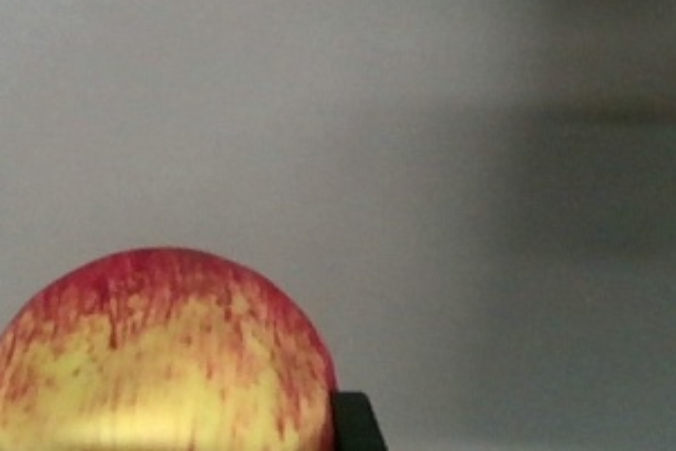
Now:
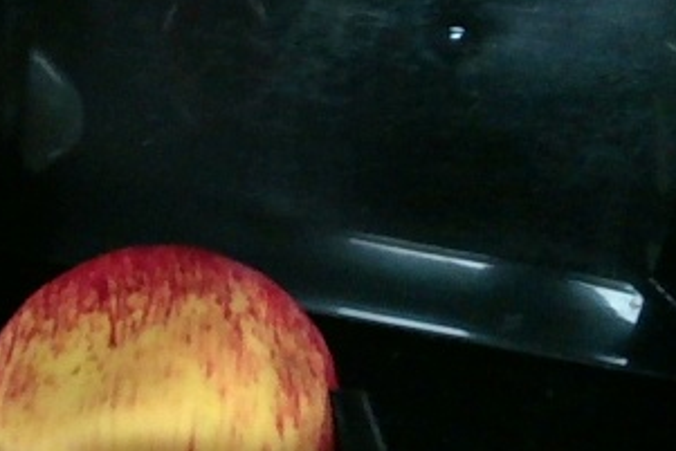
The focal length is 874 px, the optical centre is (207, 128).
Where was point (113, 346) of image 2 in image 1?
moved
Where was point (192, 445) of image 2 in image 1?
moved
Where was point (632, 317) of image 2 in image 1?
out of view
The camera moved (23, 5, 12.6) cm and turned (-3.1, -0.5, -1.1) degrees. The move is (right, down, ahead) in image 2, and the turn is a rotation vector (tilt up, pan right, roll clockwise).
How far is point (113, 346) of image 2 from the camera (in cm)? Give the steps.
Same point in image 1: it moved, so can't triangulate
Estimated depth ≈ 13.5 cm
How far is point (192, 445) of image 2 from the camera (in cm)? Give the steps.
Same point in image 1: it moved, so can't triangulate
Estimated depth ≈ 12.3 cm
